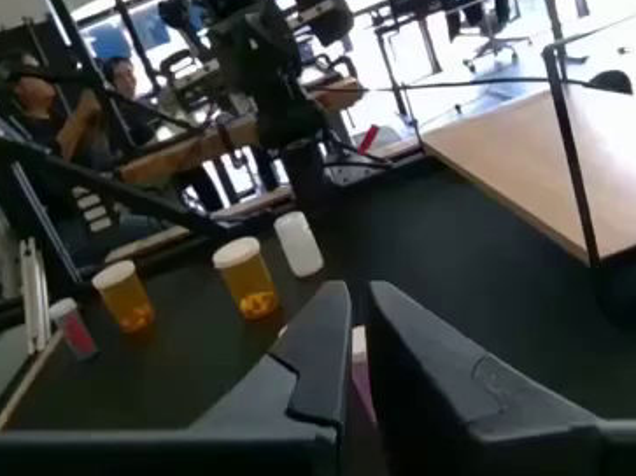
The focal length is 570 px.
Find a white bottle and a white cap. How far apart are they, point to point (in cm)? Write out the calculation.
White bottle: pixel (293, 230), depth: about 59.5 cm
White cap: pixel (239, 251), depth: about 55.1 cm
Gap in the image plane: about 5.4 cm
Depth gap = 59.5 - 55.1 = 4.4 cm
Total distance = sqrt(gap in the image plane^2 + depth gap^2) = sqrt(5.4^2 + 4.4^2) = 7.0 cm
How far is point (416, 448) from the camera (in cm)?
7.8
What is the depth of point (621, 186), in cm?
42.1
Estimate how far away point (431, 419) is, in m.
0.071
